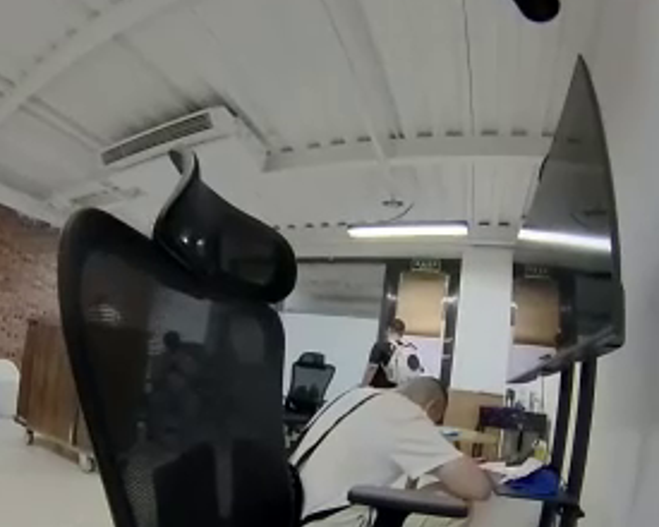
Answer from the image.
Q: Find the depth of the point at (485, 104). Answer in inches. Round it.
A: 98
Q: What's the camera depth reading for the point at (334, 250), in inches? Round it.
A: 193
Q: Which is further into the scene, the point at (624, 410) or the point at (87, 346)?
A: point at (624, 410)
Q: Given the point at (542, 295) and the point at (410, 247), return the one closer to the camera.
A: point at (542, 295)
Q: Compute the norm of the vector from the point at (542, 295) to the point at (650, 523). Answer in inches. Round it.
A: 32
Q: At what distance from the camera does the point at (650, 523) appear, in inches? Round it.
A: 26
